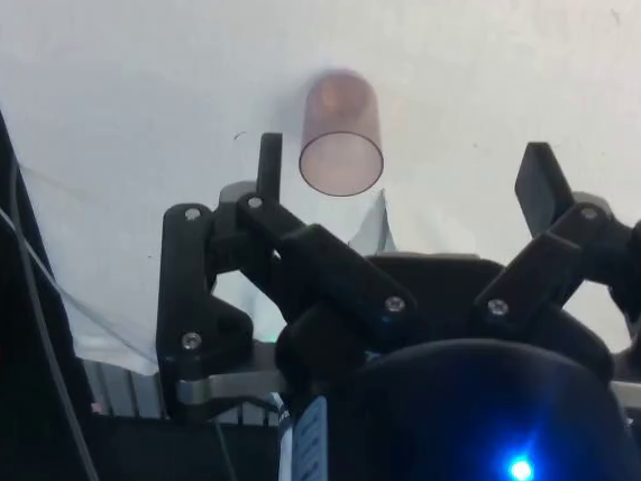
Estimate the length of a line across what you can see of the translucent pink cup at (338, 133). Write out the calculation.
Physical span ≈ 6.2 cm
Edge pixels: (302, 133), (379, 133)
Apparent span = 379 - 302 = 77 px
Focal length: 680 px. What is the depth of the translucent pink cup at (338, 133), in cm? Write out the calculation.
Distance from the camera = focal length * physical span / apparent span = 680 * 6.2 / 77 = 54.8 cm
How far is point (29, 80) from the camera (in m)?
0.61
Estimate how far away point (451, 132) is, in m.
0.63
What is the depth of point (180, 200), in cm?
71.4
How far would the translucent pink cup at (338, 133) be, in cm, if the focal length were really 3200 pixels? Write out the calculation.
Distance from the camera = focal length * physical span / apparent span = 3200 * 6.2 / 77 = 257.7 cm
